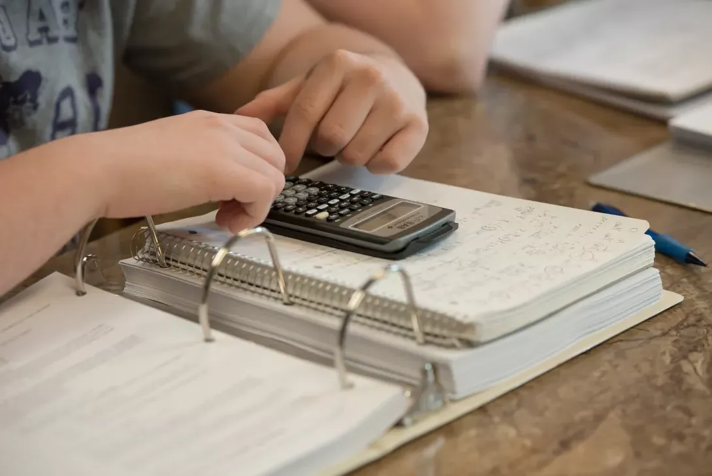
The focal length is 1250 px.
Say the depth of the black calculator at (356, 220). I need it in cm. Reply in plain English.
About 91 cm.
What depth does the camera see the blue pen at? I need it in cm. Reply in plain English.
Looks like 96 cm.
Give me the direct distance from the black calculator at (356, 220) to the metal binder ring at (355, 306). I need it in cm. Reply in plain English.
Best guess: 17 cm.
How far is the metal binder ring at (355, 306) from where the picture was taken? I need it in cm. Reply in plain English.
74 cm from the camera.
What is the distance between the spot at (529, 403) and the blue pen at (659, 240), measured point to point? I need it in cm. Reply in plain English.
approx 25 cm
